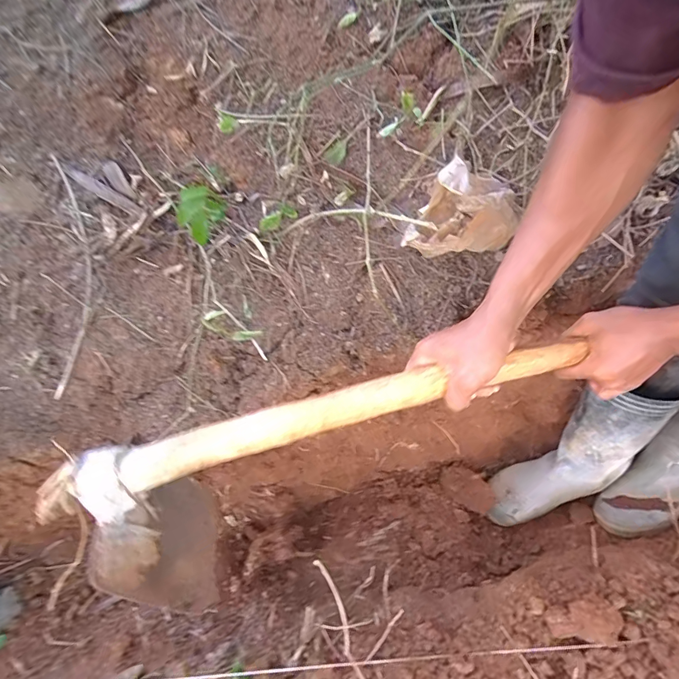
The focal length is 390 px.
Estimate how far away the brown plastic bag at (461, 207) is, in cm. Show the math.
Opposite edges: (458, 155), (405, 246)
Real size ≈ 15.0 cm
Apparent size = sqrt((458 - 405)^2 + (246 - 155)^2) = 105 px
Depth = focal length * real size / apparent size = 390 * 15.0 / 105 = 55.7 cm
